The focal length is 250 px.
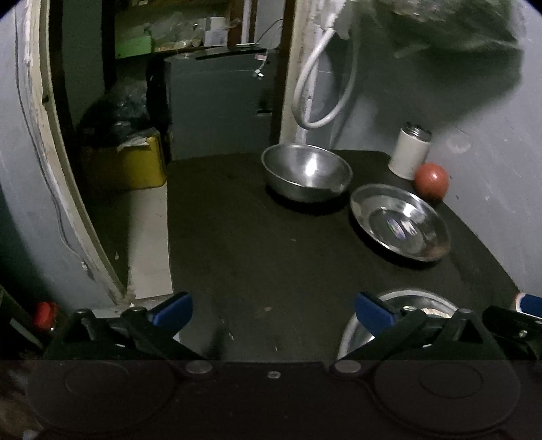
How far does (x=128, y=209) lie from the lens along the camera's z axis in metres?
1.384

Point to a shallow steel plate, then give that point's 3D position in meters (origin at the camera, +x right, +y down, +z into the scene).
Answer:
(401, 227), at (0.187, -0.007, 0.337)

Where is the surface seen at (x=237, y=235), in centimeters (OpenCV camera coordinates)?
(-4.2, 0.4, 29.7)

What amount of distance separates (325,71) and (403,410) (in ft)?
2.434

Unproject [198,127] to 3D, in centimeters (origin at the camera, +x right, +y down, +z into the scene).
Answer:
(-30.7, -43.1, 94.8)

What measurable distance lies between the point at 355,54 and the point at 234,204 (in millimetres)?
471

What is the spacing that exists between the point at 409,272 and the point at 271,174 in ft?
0.690

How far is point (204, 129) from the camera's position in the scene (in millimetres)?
965

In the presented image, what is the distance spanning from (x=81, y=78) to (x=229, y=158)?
60.19 inches

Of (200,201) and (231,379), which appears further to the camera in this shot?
(200,201)

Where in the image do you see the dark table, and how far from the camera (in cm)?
(250, 237), 29.6 cm

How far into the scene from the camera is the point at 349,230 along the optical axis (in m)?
0.323

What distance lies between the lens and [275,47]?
0.751m

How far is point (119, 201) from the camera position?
4.681 ft

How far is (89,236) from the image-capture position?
0.700m

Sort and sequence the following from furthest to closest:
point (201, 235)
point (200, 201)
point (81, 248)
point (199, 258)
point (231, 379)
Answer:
point (81, 248) > point (200, 201) > point (201, 235) > point (199, 258) > point (231, 379)

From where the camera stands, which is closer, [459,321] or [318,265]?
[459,321]

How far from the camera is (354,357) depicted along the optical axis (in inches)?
2.55

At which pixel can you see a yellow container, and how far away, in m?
[135, 165], 1.371 m

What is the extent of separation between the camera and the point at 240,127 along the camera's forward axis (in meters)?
1.013

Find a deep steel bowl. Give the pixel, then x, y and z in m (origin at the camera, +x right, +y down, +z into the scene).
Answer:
(306, 175), at (0.050, -0.085, 0.373)
